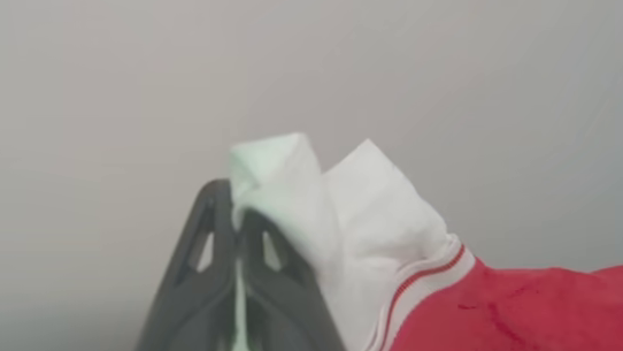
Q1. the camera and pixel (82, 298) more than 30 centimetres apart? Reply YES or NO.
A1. YES

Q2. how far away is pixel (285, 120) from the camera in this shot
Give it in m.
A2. about 0.541 metres

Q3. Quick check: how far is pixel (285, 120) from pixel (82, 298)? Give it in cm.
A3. about 35.6 centimetres

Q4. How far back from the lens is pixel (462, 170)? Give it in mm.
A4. about 608 millimetres

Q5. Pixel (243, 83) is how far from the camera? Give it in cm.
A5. about 51.1 centimetres

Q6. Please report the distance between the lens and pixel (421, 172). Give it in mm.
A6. about 604 millimetres

